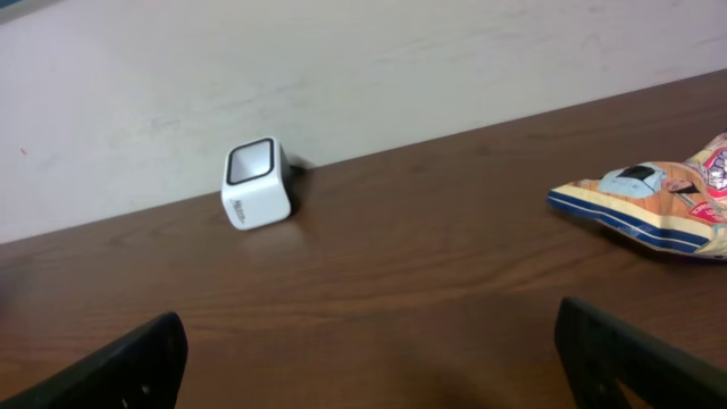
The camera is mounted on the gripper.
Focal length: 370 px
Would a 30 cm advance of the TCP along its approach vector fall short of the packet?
No
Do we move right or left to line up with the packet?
Right
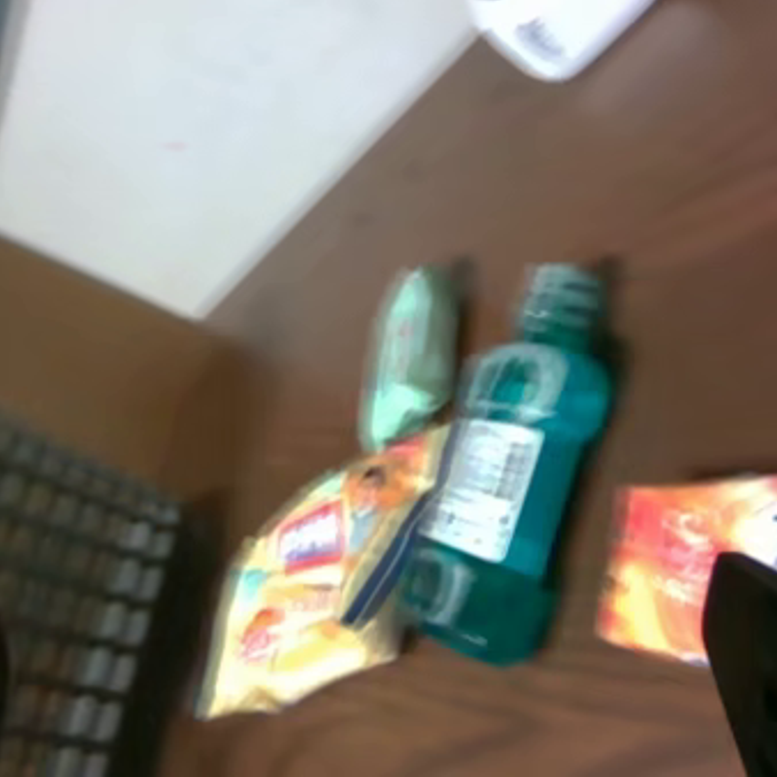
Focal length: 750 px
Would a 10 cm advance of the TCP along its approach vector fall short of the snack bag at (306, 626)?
Yes
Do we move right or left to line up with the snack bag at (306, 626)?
Left
